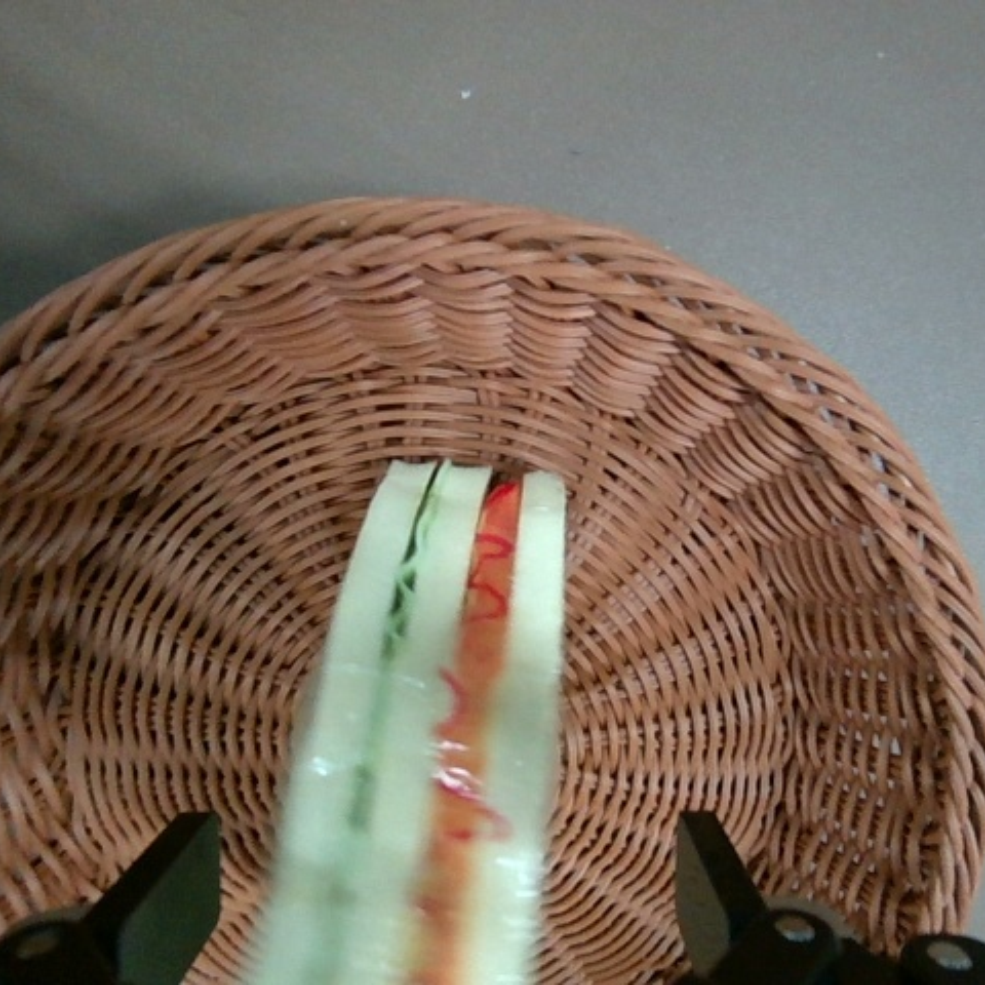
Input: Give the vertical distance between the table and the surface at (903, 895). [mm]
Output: 42 mm.
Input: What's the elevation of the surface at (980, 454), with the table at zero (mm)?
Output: 0 mm.
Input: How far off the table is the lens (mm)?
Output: 225 mm.
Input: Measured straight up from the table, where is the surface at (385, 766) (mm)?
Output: 76 mm.
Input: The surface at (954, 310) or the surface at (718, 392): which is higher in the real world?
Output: The surface at (718, 392).
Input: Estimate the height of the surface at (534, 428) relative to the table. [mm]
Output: 16 mm.
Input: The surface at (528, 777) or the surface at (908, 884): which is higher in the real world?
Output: The surface at (528, 777).
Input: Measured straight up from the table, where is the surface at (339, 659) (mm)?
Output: 66 mm.
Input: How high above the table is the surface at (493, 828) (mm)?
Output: 79 mm.
